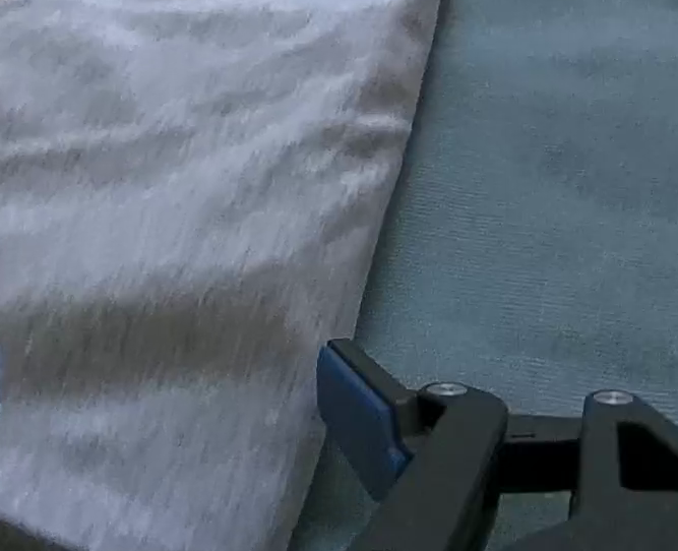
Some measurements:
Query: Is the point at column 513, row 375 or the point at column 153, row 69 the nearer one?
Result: the point at column 513, row 375
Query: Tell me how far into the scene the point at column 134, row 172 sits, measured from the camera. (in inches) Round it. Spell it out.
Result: eight inches
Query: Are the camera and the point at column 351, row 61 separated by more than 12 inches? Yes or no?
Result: no
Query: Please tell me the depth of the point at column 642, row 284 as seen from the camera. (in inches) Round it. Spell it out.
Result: seven inches
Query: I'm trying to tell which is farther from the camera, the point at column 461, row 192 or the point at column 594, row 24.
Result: the point at column 594, row 24
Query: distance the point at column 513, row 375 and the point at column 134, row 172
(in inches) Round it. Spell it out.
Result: five inches
